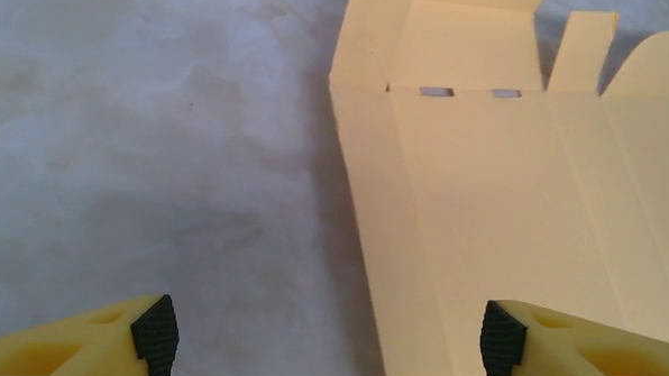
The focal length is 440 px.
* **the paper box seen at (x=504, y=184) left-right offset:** right: 86 millimeters
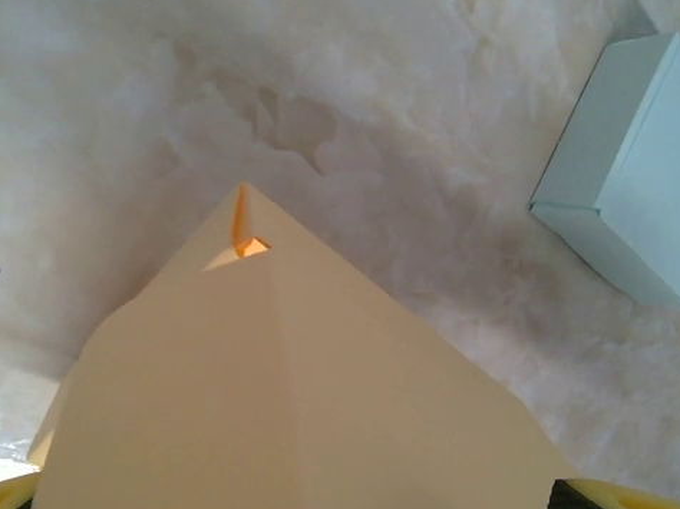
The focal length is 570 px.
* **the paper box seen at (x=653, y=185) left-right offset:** right: 183 millimeters
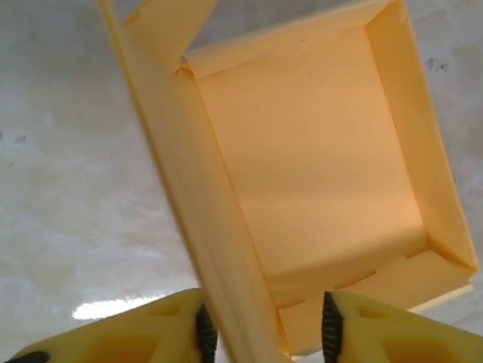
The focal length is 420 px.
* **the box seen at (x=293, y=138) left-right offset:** right: 13 millimeters
